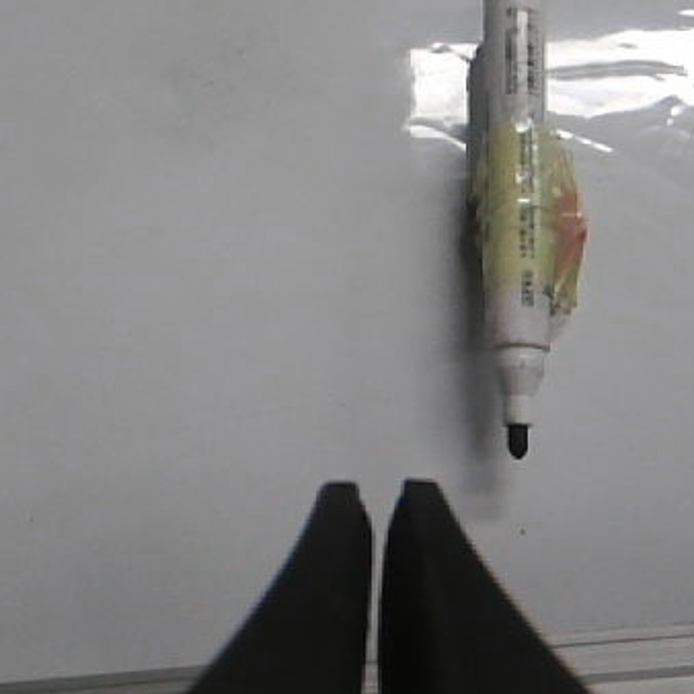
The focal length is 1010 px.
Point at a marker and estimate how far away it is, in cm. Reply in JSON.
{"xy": [530, 224], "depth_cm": 25.5}
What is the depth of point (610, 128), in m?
0.305
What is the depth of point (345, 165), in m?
0.293
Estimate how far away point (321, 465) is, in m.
0.269
